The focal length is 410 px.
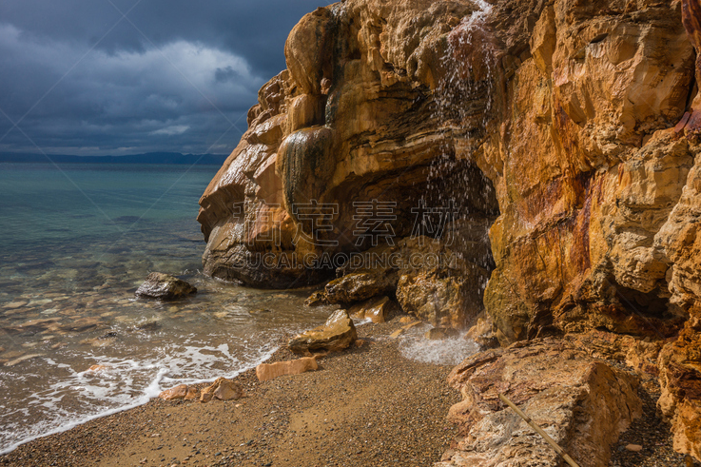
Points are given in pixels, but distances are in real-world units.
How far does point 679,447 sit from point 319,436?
2.56 meters

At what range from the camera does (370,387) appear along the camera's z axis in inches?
180

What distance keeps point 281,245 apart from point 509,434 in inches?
298

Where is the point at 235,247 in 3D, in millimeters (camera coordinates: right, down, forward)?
(-3104, 385, 10896)

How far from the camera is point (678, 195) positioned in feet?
9.52

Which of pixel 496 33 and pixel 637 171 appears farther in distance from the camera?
pixel 496 33

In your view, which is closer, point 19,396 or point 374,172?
point 19,396

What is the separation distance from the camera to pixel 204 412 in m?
4.33

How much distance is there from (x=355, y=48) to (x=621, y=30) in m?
5.65

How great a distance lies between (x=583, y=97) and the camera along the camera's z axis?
11.7ft

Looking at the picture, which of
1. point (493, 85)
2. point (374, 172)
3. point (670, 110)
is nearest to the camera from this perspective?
point (670, 110)

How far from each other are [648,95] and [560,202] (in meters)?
1.43

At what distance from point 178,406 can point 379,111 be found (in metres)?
5.96

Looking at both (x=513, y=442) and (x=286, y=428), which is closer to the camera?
(x=513, y=442)

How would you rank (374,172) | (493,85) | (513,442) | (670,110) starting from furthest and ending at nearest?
(374,172)
(493,85)
(670,110)
(513,442)

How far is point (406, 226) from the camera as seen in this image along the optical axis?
373 inches

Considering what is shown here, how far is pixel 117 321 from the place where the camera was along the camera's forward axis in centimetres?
782

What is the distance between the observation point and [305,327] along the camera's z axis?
7.34m

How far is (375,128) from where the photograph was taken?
7.90 meters

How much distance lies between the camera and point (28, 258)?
1380 cm

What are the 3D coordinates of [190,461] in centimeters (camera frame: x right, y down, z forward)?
(-135, 193, 340)

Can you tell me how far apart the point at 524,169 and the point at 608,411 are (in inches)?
110

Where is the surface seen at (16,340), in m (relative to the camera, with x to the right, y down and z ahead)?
(-5.77, 1.84, 6.92)
